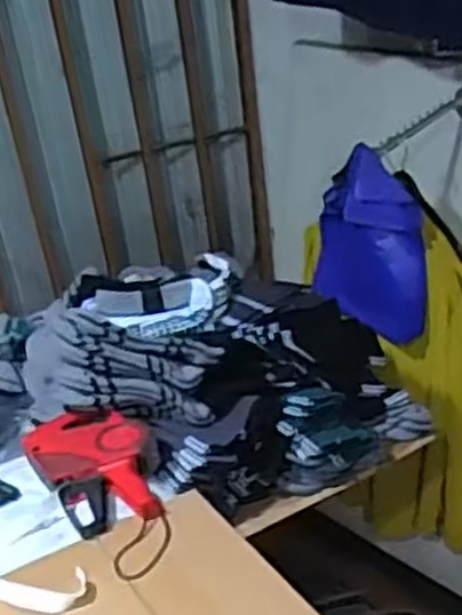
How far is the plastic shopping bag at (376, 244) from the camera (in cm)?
161.5
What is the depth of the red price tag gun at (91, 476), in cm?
100.1
